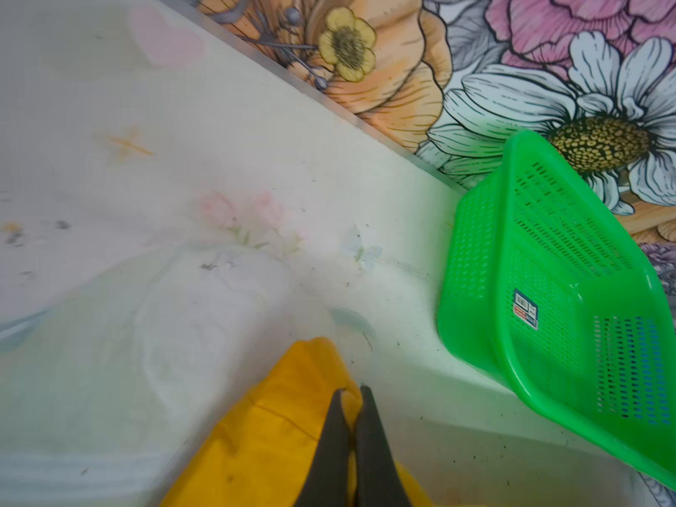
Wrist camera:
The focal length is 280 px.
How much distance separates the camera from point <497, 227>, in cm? roughly 23.2cm
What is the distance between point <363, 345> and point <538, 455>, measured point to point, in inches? roughly 10.7in
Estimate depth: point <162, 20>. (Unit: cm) roughly 23.1cm
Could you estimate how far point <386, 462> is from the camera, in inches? roughly 2.6in
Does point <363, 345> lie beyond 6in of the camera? yes
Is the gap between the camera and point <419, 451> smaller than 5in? no
